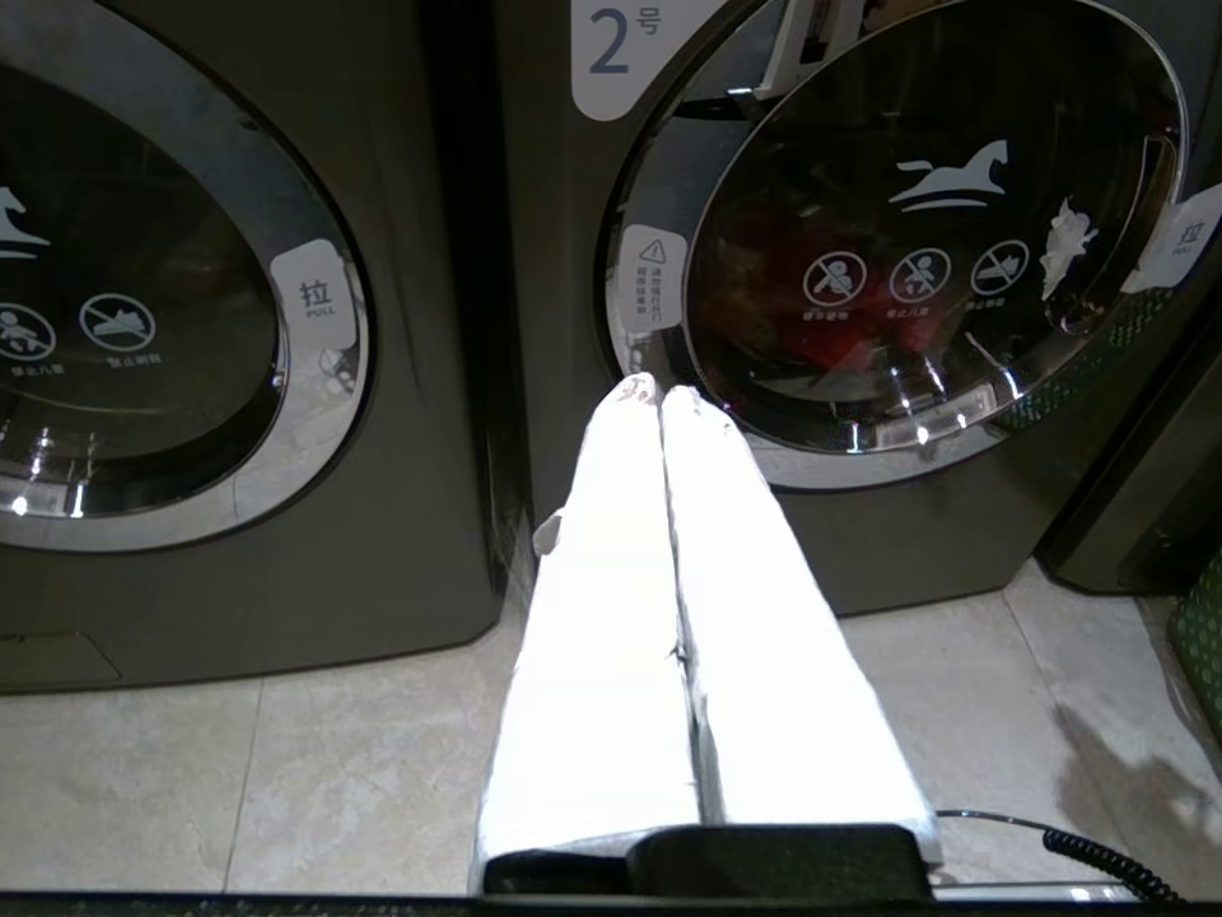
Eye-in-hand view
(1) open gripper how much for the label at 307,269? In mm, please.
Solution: 54
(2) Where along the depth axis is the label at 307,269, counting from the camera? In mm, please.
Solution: 648
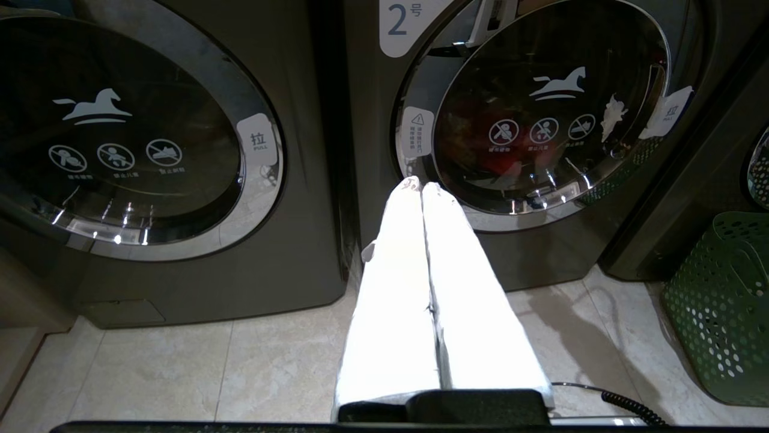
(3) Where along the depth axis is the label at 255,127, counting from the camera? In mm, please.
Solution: 645
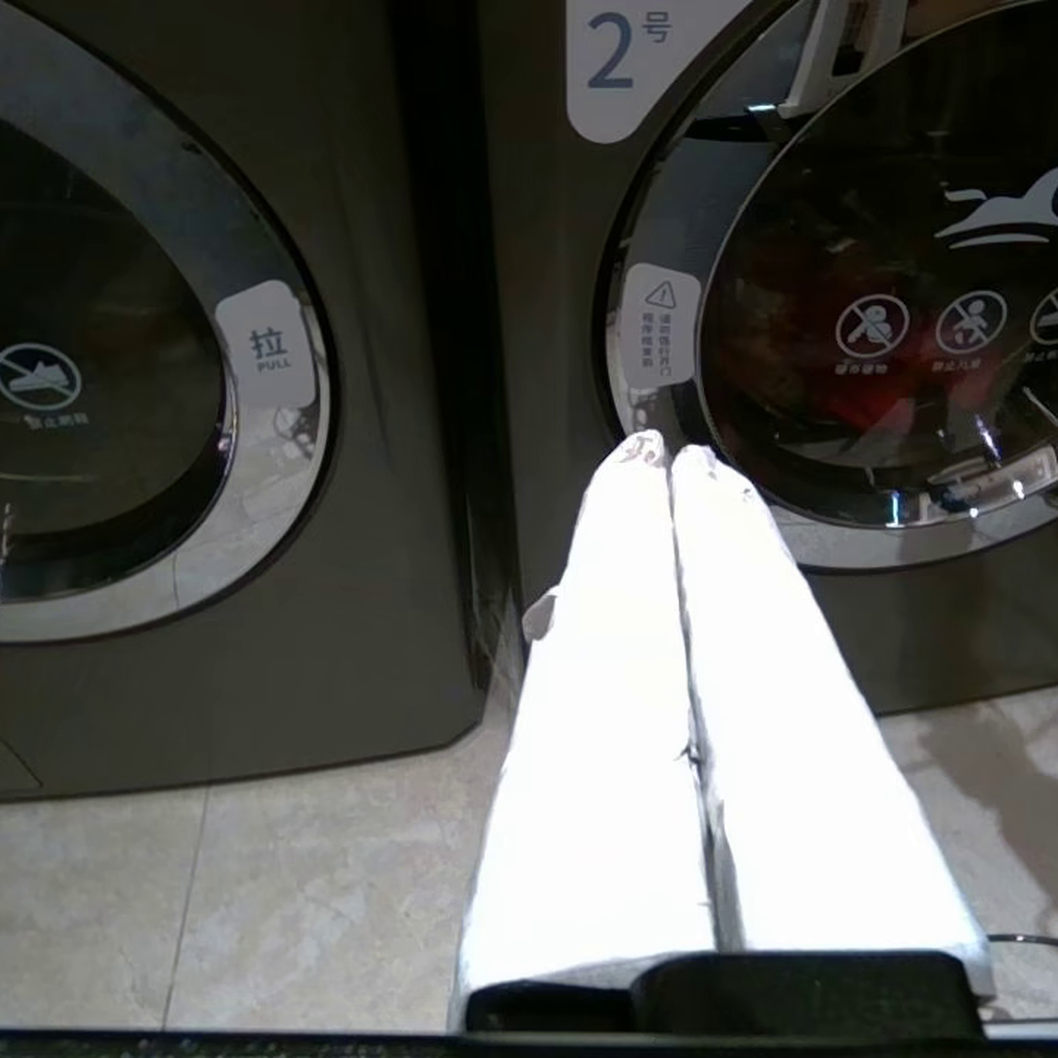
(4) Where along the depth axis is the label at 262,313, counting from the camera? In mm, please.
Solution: 642
